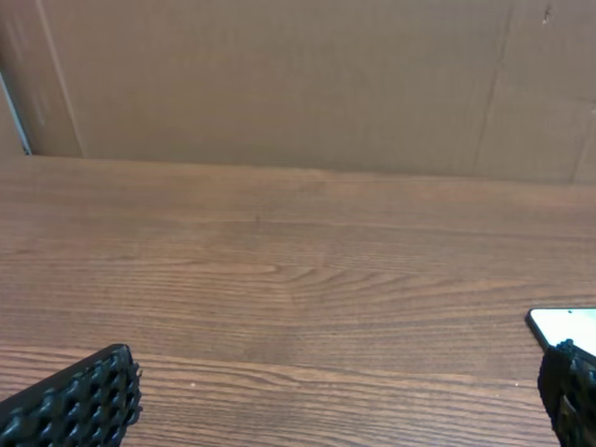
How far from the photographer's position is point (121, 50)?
614mm

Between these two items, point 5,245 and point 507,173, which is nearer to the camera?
point 5,245

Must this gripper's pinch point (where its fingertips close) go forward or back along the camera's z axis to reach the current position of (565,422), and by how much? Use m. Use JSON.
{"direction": "back", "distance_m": 0.019}

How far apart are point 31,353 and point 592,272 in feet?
1.677

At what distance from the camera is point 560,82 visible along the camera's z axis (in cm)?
51.4

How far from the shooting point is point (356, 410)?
268 millimetres

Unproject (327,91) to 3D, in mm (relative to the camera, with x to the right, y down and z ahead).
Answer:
(43, -190, 578)

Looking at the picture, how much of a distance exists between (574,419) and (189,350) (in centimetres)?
28.7

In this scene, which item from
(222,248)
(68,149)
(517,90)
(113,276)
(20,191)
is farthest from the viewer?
(68,149)

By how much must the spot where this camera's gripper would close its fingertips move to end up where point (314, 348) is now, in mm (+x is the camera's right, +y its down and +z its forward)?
(7, 64, 220)

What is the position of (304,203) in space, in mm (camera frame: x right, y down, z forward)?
(10, -27, 527)

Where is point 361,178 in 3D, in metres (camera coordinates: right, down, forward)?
(0.095, -0.067, 0.592)

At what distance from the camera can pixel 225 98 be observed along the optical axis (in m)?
0.613

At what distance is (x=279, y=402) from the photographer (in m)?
0.276

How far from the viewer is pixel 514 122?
54.9 centimetres

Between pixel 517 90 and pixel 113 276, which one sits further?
pixel 517 90

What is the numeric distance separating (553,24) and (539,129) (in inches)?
5.40

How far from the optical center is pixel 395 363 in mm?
300

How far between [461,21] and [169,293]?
1.564 feet

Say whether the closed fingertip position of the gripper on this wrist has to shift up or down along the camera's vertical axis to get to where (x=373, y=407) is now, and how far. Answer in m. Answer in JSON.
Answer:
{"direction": "down", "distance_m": 0.091}

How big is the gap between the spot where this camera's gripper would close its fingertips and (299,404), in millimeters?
200

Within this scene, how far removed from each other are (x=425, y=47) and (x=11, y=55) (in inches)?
24.80

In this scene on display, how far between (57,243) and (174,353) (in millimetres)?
231

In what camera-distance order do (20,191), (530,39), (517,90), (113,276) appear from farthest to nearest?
(20,191)
(517,90)
(530,39)
(113,276)

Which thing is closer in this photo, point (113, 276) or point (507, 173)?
point (113, 276)

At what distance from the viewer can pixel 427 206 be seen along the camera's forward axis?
51.5 centimetres

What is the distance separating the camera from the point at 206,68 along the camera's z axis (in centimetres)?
59.6
